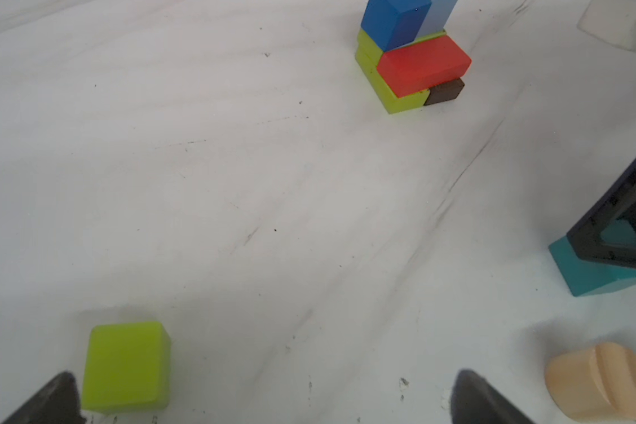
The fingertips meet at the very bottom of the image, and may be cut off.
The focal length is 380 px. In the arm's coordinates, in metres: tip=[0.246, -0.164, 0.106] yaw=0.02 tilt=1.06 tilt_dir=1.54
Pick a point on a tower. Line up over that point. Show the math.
Tower: at (411, 43)
Spot straight below the gripper: (245, 422)
Error right in the picture ≈ 0.113 m
Error up in the picture ≈ 0.220 m
Picture right, in the arm's axes = (cos(yaw), sin(yaw)) = (cos(0.02), sin(0.02)) = (1.000, 0.020)
Picture up, in the arm's axes = (-sin(yaw), cos(yaw)) = (-0.020, 1.000)
Move = error right × picture right + error up × picture up = 0.113 × (1.000, 0.020) + 0.220 × (-0.020, 1.000) = (0.109, 0.222) m
Target = tip + move = (0.246, -0.164) + (0.109, 0.222) = (0.355, 0.058) m
Distance to move = √(0.109² + 0.222²) = 0.247 m
Already lined up (within 0.02 m)? 0.247 ≥ 0.02, so no
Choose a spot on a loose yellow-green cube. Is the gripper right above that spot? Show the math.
Loose yellow-green cube: at (127, 364)
Spot straight below the gripper: (245, 422)
Error right in the picture ≈ -0.051 m
Error up in the picture ≈ 0.017 m
Picture right, in the arm's axes = (cos(yaw), sin(yaw)) = (cos(0.02), sin(0.02)) = (1.000, 0.020)
Picture up, in the arm's axes = (-sin(yaw), cos(yaw)) = (-0.020, 1.000)
Move = error right × picture right + error up × picture up = -0.051 × (1.000, 0.020) + 0.017 × (-0.020, 1.000) = (-0.051, 0.016) m
Target = tip + move = (0.246, -0.164) + (-0.051, 0.016) = (0.195, -0.148) m
Distance to move = √((-0.051)² + 0.016²) = 0.053 m
Lined up (within 0.02 m)? 0.053 ≥ 0.02, so no
